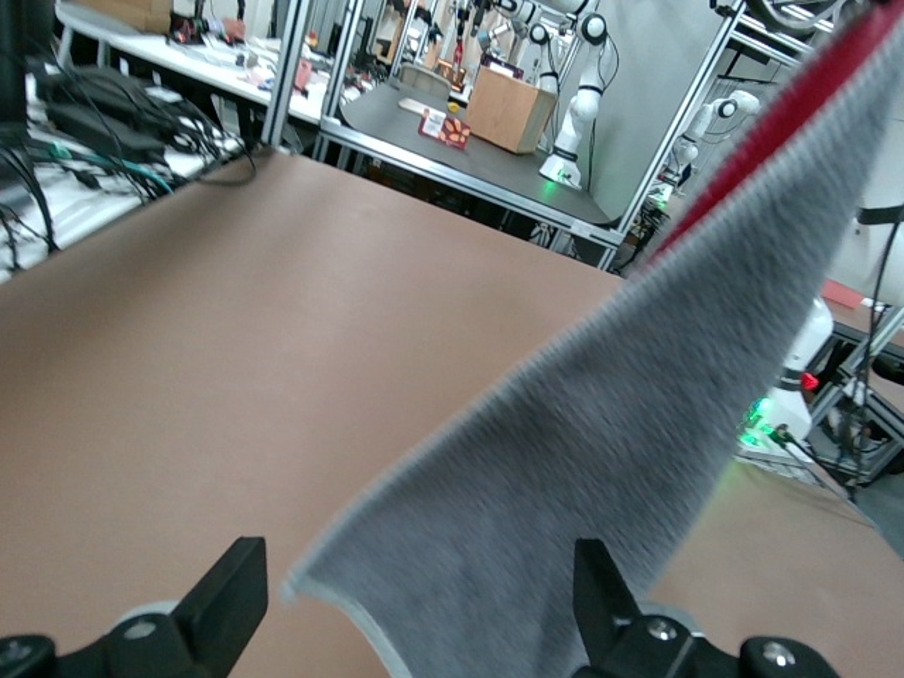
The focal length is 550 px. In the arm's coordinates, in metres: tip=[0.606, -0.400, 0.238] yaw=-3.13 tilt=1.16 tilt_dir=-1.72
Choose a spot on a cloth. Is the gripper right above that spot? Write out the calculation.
Cloth: pixel (603, 441)
Where the gripper would land: (409, 577)
Gap right in the image ≈ 0.039 m
Gap up in the image ≈ 0.012 m
Image right, in the arm's axes = (cos(yaw), sin(yaw)) = (cos(-3.13), sin(-3.13)) = (-1.000, -0.012)
Image up, in the arm's axes = (-sin(yaw), cos(yaw)) = (0.012, -1.000)
Move = gap right * image right + gap up * image up = 0.039 * (-1.000, -0.012) + 0.012 * (0.012, -1.000) = (-0.039, -0.012) m
Goal = tip + move = (0.606, -0.400) + (-0.039, -0.012) = (0.567, -0.412) m
Length of the move = sqrt((-0.039)^2 + (-0.012)^2) = 0.041 m
Lined up (within 0.02 m)? 0.041 >= 0.02, so no
